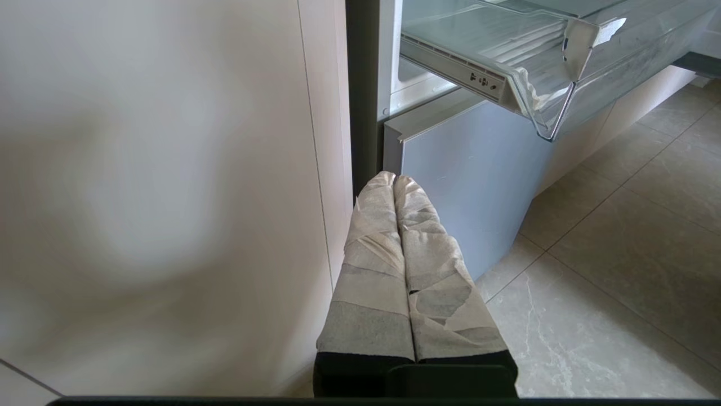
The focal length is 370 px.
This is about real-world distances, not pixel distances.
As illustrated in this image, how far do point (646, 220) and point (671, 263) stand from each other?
0.680ft

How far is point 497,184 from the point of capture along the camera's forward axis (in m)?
0.878

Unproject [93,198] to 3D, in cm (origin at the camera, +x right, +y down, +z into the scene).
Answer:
(-28.2, -0.8, 38.8)

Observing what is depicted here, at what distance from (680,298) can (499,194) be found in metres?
0.866

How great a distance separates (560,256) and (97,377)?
1.392 m

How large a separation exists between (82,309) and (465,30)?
67.8 cm

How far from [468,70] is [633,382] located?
109.8cm

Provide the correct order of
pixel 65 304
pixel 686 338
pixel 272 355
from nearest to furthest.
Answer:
pixel 65 304 < pixel 272 355 < pixel 686 338

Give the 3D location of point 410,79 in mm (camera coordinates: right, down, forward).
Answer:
(79, -202, 585)

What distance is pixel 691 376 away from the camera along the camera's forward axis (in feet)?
3.502

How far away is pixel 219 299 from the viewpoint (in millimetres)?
607

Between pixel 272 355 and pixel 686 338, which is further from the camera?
pixel 686 338

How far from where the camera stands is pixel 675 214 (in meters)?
1.499

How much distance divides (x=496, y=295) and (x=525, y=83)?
0.950m

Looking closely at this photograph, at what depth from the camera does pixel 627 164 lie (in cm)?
170.5

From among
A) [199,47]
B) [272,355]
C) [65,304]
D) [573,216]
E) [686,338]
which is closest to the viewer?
[199,47]

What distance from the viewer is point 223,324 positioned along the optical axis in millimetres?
652

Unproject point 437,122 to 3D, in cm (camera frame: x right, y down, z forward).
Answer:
(12.2, -13.2, 58.2)

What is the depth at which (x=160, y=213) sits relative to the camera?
447 millimetres

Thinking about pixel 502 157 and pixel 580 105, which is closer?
pixel 580 105

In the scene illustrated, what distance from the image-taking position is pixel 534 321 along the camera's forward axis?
1.184m

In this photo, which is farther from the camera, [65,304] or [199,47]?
[65,304]

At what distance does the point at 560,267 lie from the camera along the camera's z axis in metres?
1.326
